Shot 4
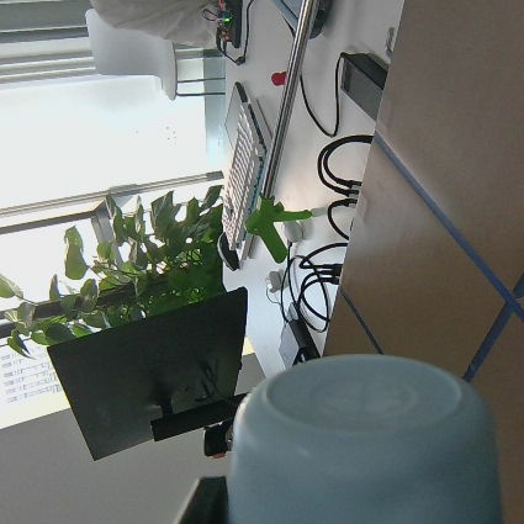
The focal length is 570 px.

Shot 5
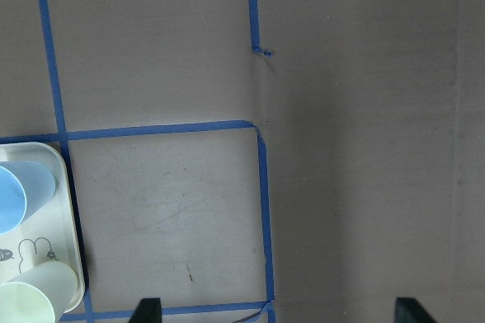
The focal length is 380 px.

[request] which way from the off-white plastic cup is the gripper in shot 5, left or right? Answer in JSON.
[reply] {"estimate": "right"}
